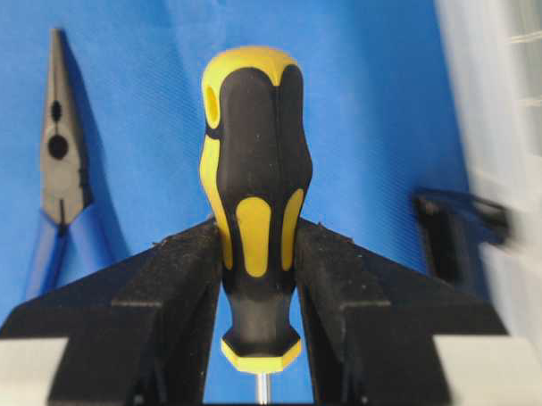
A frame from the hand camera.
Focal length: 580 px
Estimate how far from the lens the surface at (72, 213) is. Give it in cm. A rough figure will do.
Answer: About 24 cm
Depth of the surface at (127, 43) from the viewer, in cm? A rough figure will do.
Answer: About 23 cm
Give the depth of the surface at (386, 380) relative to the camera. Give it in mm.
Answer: About 77 mm
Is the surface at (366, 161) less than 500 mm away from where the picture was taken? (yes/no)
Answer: Yes
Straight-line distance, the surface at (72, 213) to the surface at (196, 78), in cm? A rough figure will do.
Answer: About 8 cm
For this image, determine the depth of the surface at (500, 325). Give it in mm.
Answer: About 82 mm
